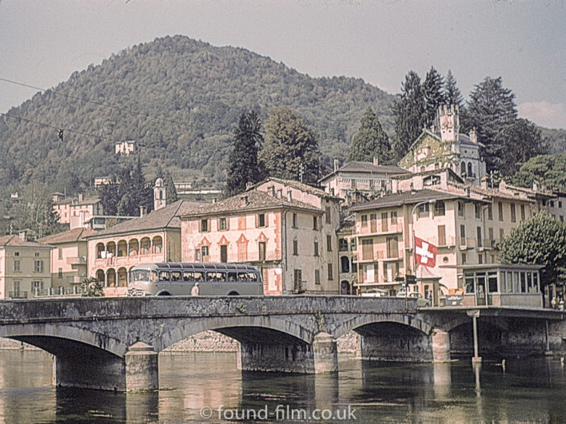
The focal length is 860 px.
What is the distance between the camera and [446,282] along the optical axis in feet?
244

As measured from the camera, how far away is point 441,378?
50.8 metres

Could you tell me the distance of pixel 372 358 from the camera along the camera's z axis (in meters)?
64.2

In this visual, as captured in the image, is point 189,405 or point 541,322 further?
point 541,322

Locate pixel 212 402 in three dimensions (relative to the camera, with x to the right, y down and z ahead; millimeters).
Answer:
(-3393, 9163, 41200)

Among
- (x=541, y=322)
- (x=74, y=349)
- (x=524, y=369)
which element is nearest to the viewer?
(x=74, y=349)

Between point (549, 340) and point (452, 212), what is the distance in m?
14.9

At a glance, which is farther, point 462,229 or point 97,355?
point 462,229

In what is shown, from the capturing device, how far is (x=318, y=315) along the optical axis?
52.3m

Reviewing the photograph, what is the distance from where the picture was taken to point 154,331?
43.6m

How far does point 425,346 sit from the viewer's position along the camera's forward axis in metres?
60.0

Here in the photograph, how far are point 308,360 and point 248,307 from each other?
6.76 metres

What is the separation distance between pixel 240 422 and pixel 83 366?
513 inches

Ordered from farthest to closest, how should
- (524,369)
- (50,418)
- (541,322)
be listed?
(541,322), (524,369), (50,418)

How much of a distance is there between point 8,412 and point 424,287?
39.5m

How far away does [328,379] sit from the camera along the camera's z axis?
1969 inches

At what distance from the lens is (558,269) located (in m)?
70.1

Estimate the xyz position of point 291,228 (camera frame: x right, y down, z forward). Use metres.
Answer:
(0.78, 1.56, 79.57)

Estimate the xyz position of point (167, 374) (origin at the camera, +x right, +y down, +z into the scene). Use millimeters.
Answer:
(-7405, 10455, 55053)

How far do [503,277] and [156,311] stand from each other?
28.9 meters

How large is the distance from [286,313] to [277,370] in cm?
572

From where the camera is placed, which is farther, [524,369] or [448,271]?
[448,271]

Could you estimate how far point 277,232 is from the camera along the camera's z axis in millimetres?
78811
